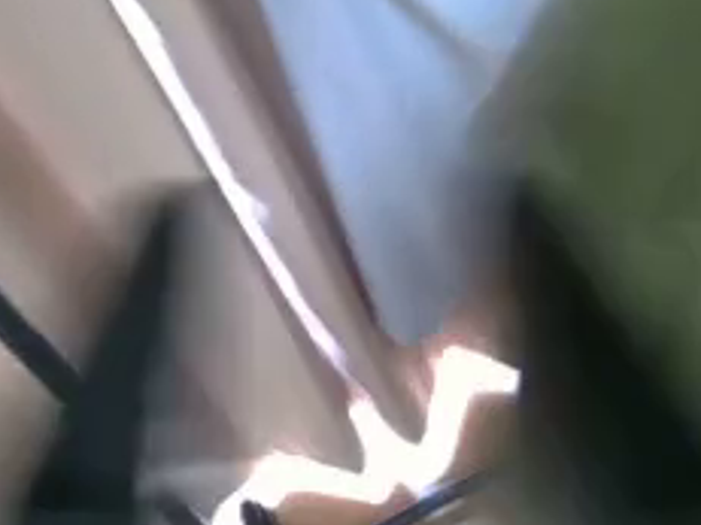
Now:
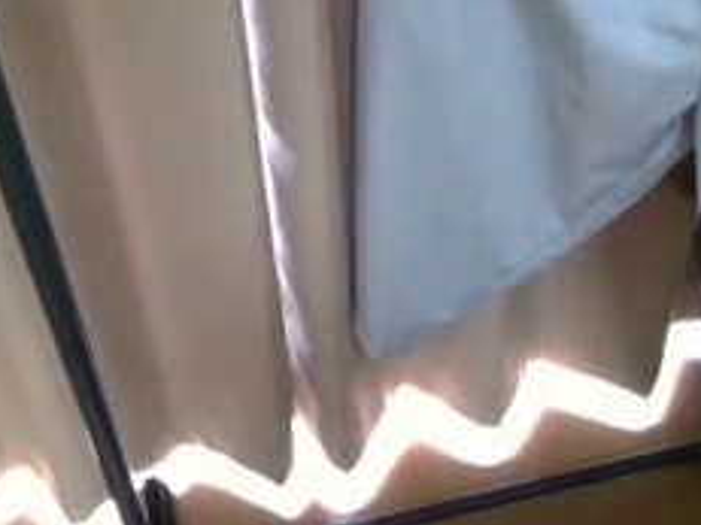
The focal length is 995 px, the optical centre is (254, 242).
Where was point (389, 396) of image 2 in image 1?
[437, 363]
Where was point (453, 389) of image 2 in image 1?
[491, 342]
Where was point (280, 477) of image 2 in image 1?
[358, 468]
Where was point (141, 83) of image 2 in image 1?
[111, 183]
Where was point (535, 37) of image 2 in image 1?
[436, 54]
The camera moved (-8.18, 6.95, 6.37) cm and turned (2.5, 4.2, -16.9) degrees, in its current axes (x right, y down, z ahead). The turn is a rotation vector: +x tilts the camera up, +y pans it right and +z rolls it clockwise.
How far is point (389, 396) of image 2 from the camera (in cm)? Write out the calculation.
Same point in image 1: (437, 363)
Lens distortion: small
Corrected for the turn = (437, 363) rotated by (-2.5, -4.2, 16.9) degrees = (315, 443)
Shift in x = 315 - 389 = -74 px
Pixels from centre = 315 - 254 = 61 px
Depth = (focal length * move right - pixels from centre * move ahead) / shift = (995 * (-8.18) - 61 * 6.37) / (-74) = (-8139.1 - 388.57) / (-74) = -8527.67 / (-74) = 115.2 cm
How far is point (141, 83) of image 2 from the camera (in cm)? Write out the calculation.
Same point in image 1: (111, 183)
Lens distortion: small
Corrected for the turn = (111, 183) rotated by (-2.5, -4.2, 16.9) degrees = (54, 175)
Shift in y = 175 - 83 = 92 px
Pixels from centre = 175 - 242 = -67 px
Depth = (focal length * move down - pixels from centre * move ahead) / shift = (995 * 6.95 - (-67) * 6.37) / 92 = (6915.25 - (-426.79)) / 92 = 7342.04 / 92 = 79.8 cm
